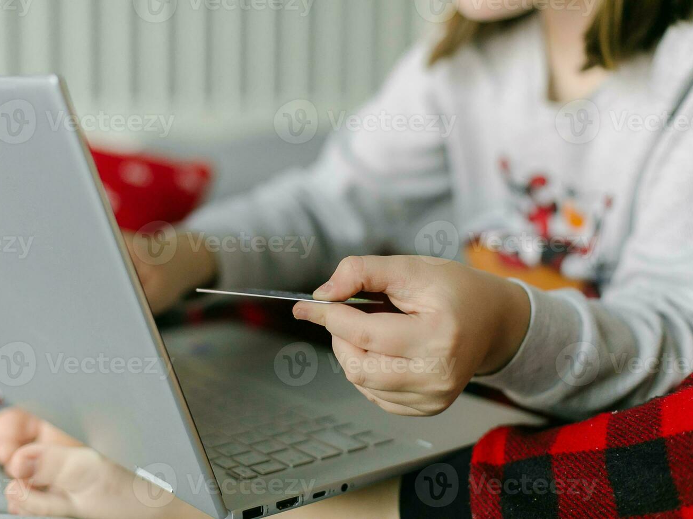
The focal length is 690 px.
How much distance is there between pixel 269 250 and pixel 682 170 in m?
0.46

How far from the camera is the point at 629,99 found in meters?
0.70

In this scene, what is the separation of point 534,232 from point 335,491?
1.61ft

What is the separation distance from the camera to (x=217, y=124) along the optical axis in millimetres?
1572

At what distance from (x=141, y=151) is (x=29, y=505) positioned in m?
0.86

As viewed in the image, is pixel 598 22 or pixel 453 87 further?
pixel 453 87

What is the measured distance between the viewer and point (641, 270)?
0.59 m

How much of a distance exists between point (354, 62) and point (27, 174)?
57.9 inches

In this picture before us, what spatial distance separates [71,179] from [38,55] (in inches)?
49.8

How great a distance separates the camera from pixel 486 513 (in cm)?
41

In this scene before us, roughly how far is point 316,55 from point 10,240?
1.38 m

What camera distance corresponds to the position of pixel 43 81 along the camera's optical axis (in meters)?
0.29

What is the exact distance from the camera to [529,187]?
815mm

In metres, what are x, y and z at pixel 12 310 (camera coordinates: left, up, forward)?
(0.21, -0.03, 0.44)

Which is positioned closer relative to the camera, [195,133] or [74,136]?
[74,136]

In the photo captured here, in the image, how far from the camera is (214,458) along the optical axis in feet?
1.44

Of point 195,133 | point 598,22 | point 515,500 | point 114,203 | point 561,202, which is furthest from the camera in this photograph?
point 195,133

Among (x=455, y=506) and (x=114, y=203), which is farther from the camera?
(x=114, y=203)

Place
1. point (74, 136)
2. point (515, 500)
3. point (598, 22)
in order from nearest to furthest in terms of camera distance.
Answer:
point (74, 136)
point (515, 500)
point (598, 22)

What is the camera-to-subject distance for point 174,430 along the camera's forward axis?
35cm

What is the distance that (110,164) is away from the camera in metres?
0.97

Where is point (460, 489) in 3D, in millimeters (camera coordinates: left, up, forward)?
(-74, -149, 450)

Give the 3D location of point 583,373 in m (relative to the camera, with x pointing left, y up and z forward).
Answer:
(-0.16, -0.08, 0.48)
